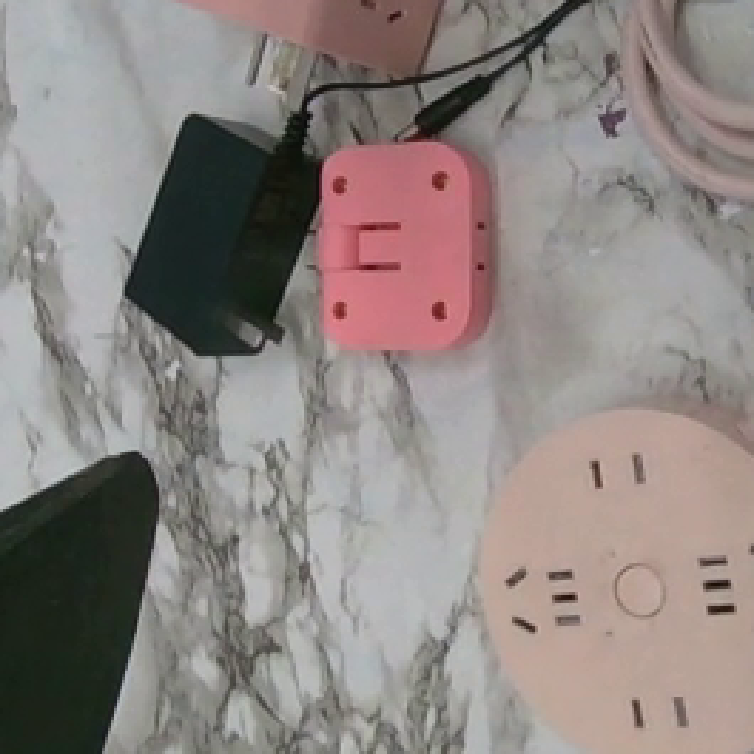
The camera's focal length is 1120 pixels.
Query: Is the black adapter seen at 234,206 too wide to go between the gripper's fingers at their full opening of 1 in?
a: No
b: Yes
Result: b
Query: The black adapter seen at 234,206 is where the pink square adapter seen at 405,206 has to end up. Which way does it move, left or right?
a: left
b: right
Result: a
